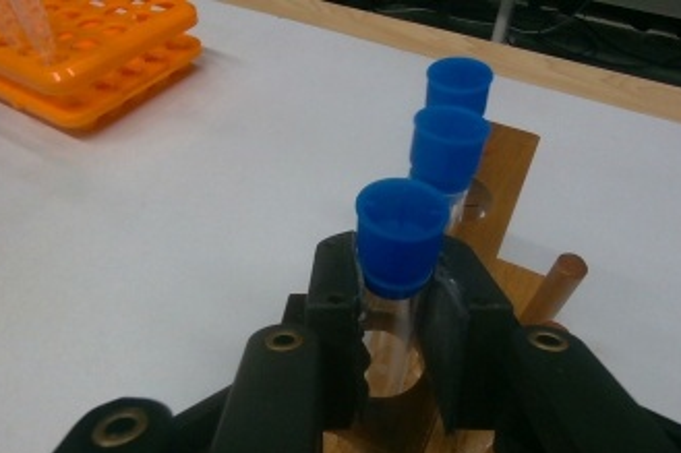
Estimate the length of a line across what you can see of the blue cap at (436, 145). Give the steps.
True span: about 1.2 cm
Edges: (413, 137), (479, 160)
Apparent span = sqrt((479 - 413)^2 + (160 - 137)^2) = 70 px
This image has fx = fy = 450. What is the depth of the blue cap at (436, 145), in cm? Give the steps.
Depth = focal length * true span / apparent span = 450 * 1.2 / 70 = 7.7 cm
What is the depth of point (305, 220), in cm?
25.0
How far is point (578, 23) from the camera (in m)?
1.792
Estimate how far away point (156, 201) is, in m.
0.259
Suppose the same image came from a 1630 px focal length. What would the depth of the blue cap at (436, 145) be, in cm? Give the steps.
Depth = focal length * true span / apparent span = 1630 * 1.2 / 70 = 27.9 cm
